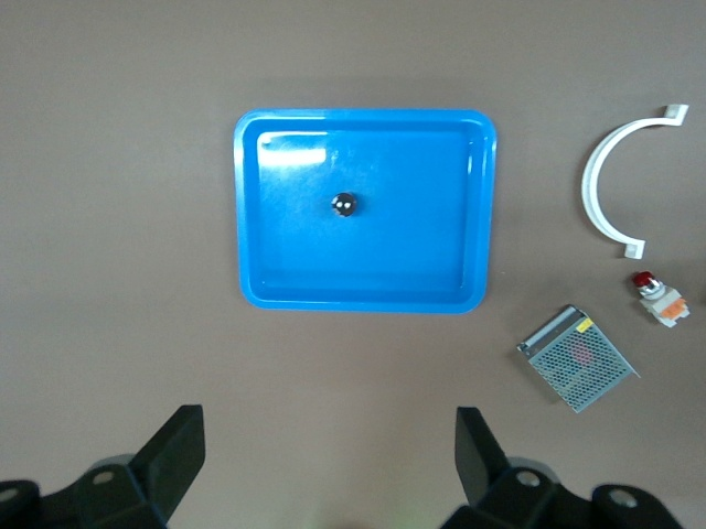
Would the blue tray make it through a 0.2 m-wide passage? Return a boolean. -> False
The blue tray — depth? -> About 0.574 m.
